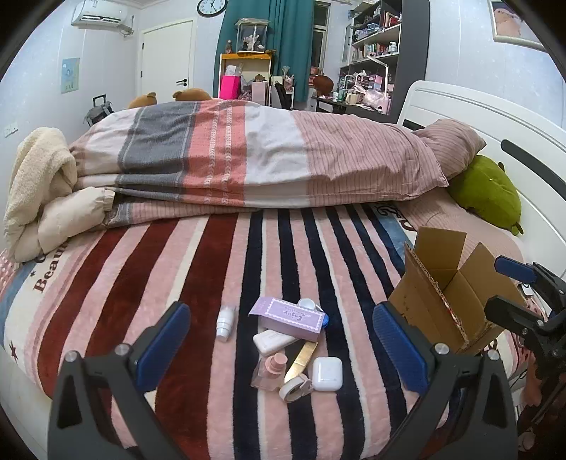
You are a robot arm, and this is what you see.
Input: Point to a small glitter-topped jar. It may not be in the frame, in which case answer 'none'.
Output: none
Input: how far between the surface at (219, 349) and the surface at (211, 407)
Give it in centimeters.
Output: 9.1
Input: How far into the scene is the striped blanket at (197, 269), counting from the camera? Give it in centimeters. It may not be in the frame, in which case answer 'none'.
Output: 39.2
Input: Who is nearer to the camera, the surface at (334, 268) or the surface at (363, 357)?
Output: surface at (363, 357)
